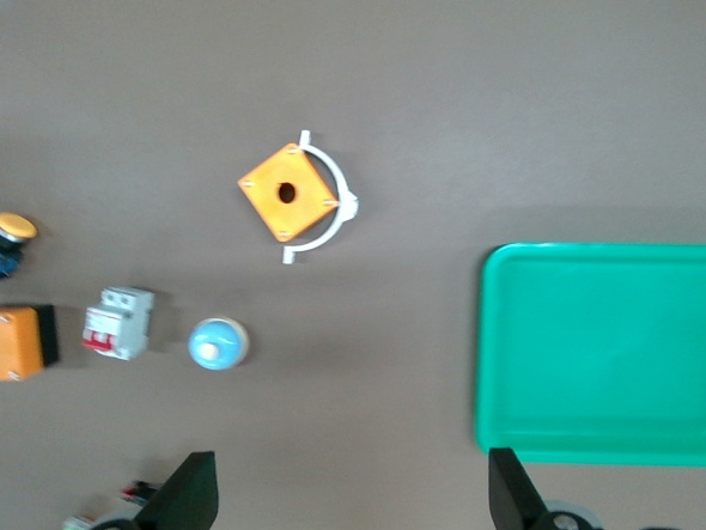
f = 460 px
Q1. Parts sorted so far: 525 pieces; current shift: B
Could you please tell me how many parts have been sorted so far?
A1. So far, 525 pieces have been sorted.

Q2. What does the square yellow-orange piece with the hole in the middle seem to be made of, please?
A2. It seems to be made of plastic.

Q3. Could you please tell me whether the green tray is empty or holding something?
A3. The part of the green tray in view is empty.

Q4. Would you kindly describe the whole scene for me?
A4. A green tray sits on the right side of a plain grey surface, with several small parts spread out to its left. These include a yellow-orange square piece with a white curved bracket, a round blue-topped item, a white circuit breaker and an orange and black block. Dark gripper fingers reach in from the bottom edge.

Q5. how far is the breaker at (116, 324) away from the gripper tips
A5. 0.44 metres

